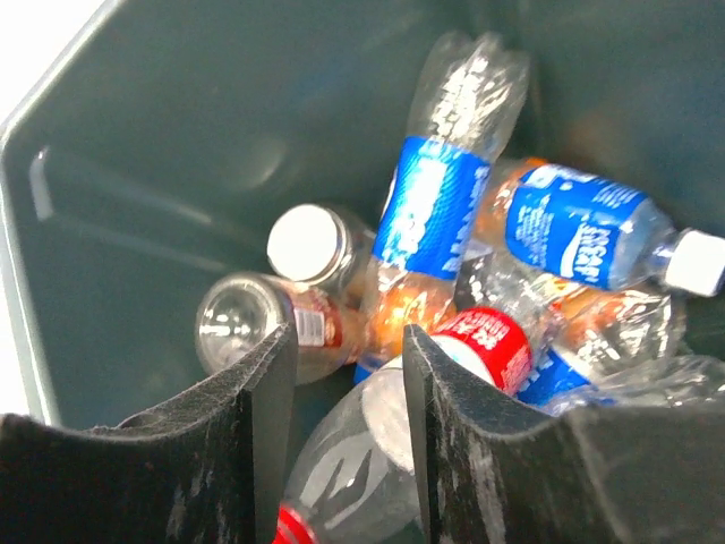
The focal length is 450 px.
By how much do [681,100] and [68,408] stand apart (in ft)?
0.893

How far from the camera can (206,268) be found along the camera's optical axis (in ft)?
0.912

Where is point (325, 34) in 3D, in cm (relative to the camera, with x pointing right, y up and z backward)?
(-2.2, 13.0, -23.8)

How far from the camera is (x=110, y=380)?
177mm

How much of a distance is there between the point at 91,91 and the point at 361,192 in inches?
7.63

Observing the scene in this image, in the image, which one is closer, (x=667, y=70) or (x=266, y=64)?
(x=667, y=70)

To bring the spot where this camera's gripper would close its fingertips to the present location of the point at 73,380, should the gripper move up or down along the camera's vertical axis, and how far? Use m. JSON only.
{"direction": "down", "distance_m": 0.020}

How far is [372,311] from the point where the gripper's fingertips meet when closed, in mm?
141

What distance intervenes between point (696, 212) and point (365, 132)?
0.200 m

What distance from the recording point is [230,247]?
0.303m

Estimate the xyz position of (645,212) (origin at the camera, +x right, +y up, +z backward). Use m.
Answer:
(0.153, 0.034, -0.240)

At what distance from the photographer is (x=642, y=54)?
0.622 feet

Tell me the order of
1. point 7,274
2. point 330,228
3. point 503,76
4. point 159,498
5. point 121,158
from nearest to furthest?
1. point 159,498
2. point 7,274
3. point 121,158
4. point 503,76
5. point 330,228

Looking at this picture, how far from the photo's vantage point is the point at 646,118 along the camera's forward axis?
0.705 feet

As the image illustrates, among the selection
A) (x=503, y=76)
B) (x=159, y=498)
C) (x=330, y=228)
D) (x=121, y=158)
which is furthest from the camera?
(x=330, y=228)

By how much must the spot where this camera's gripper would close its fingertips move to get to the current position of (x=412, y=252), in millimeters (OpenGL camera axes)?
(34, 33, -115)

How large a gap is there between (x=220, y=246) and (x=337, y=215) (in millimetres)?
81

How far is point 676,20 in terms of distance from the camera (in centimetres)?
16.4

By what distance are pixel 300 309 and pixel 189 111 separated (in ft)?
0.394

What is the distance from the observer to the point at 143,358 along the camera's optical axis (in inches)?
7.78

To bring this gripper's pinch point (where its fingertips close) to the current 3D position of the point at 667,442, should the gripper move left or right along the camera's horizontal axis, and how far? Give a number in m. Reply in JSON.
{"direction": "right", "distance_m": 0.028}

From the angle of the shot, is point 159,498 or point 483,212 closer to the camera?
point 159,498

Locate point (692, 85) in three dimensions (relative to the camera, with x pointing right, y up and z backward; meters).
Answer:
(0.132, 0.076, -0.177)

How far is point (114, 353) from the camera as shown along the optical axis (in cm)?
18.7

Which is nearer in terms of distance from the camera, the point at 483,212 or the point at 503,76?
the point at 503,76

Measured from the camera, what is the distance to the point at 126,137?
22.5 centimetres
